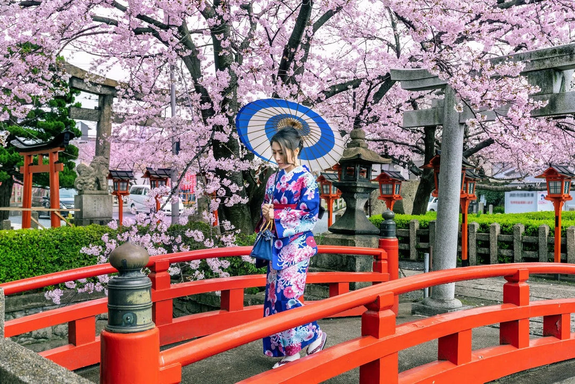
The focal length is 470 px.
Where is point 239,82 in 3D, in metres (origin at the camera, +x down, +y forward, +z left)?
(-1.73, 7.43, 0.76)

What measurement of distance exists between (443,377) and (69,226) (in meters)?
7.43

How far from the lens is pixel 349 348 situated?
287 cm

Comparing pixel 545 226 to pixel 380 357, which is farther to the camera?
pixel 545 226

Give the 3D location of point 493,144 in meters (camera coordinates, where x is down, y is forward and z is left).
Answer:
(-1.52, 15.15, -6.68)

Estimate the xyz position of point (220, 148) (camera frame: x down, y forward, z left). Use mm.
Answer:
(-696, 7504, 1071)

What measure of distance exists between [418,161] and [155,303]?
98.5 ft

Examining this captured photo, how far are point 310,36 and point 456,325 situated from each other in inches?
243

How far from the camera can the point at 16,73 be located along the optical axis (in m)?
8.53

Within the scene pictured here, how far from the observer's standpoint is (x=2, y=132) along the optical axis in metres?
18.4

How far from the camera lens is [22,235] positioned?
24.7 feet

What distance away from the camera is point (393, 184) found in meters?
12.7

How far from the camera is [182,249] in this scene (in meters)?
7.16

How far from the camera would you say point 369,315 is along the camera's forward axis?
10.0 ft

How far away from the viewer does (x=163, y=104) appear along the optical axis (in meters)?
11.9

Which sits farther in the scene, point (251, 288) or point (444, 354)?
point (251, 288)

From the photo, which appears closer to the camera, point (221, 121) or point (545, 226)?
point (221, 121)

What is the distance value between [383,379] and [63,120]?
19946mm

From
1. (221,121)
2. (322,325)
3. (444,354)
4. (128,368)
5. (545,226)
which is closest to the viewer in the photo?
(128,368)

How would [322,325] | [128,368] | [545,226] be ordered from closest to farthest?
[128,368] < [322,325] < [545,226]

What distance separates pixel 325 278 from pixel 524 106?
322cm

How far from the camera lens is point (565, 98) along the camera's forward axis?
5.56m

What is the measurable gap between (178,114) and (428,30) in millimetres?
6915
